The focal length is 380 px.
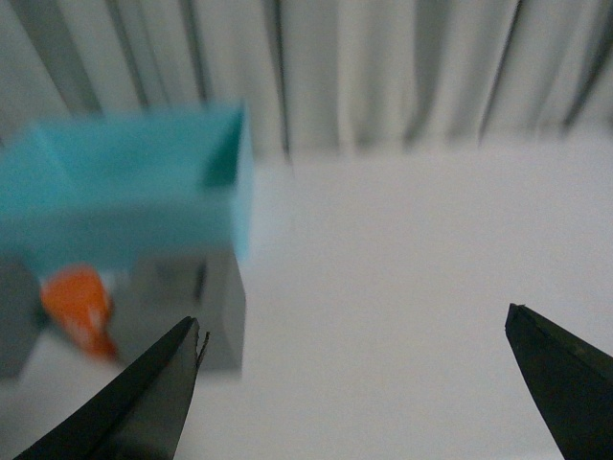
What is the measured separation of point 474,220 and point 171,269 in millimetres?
369

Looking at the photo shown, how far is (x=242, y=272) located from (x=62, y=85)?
0.389 m

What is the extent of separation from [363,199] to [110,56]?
0.390 m

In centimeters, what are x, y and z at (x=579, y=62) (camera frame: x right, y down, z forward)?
(41.3, -26.0, 57.1)

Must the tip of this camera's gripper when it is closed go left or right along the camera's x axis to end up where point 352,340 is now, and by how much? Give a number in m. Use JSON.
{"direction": "right", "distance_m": 0.036}

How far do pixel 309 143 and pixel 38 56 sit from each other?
0.393 meters

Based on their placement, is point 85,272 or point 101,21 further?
point 101,21

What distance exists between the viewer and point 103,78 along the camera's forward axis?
0.515m

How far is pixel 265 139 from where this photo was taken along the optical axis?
60.8 centimetres

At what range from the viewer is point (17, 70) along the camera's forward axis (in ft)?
1.664

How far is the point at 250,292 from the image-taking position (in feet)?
1.371

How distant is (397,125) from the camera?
610 mm

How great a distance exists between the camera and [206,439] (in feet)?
1.000

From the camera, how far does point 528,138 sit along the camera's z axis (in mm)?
630

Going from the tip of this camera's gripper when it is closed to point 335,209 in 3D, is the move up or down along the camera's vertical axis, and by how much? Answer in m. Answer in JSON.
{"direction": "up", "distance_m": 0.057}

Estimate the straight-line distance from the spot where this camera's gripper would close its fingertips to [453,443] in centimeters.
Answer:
25.9

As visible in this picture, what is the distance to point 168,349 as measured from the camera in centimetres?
8.4

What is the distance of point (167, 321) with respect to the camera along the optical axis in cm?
29.7

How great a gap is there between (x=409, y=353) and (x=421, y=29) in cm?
42.4

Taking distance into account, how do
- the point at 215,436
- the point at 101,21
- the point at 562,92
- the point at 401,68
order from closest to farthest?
the point at 215,436 → the point at 101,21 → the point at 401,68 → the point at 562,92

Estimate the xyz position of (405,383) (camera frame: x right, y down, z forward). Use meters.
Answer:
(0.086, 0.130, 0.330)

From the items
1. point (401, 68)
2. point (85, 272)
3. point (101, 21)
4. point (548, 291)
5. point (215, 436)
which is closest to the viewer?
point (215, 436)

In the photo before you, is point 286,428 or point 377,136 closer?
point 286,428

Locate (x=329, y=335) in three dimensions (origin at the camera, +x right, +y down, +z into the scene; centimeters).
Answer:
(2.2, 9.9, 37.1)

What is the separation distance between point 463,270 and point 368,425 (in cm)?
20.7

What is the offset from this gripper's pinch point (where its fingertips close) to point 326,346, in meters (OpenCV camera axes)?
(0.010, 0.084, 0.262)
